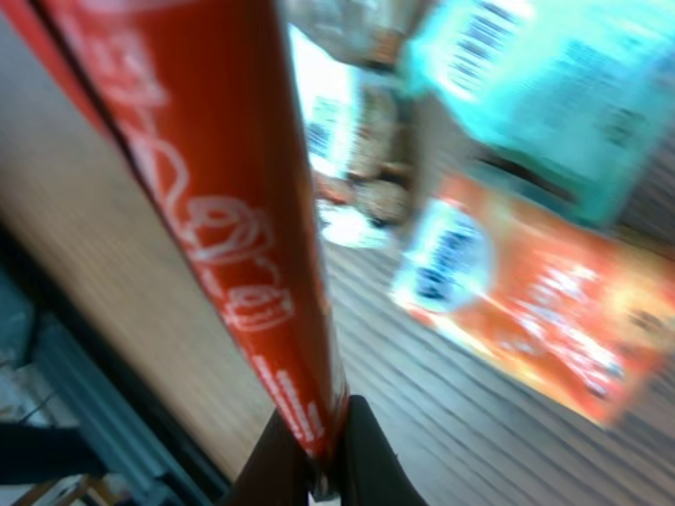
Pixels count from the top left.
The real-world distance between the spot at pixel (x=52, y=203) and the spot at pixel (x=466, y=55) is approximately 276 millimeters.
The distance from the camera to the spot at pixel (x=663, y=443) is 150 millimeters.
When the spot at pixel (x=466, y=55) and the spot at pixel (x=52, y=203) are compared by distance to the camera, the closer is the spot at pixel (x=466, y=55).
The actual distance between the spot at pixel (x=26, y=363) and the spot at pixel (x=663, y=443) is close to 356 millimeters.
